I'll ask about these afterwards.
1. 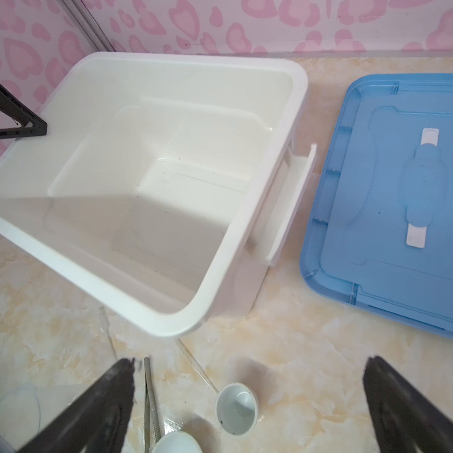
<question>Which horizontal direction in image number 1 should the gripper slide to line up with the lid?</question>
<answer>right</answer>
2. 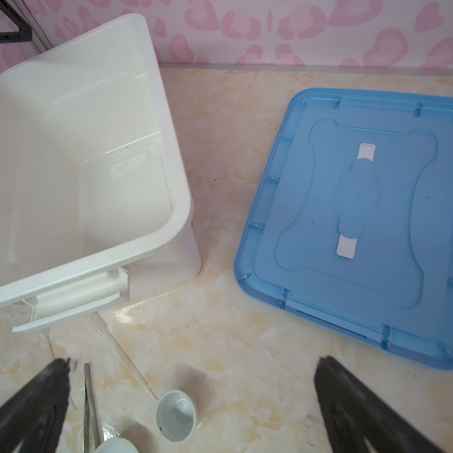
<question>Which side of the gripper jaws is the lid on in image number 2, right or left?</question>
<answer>right</answer>
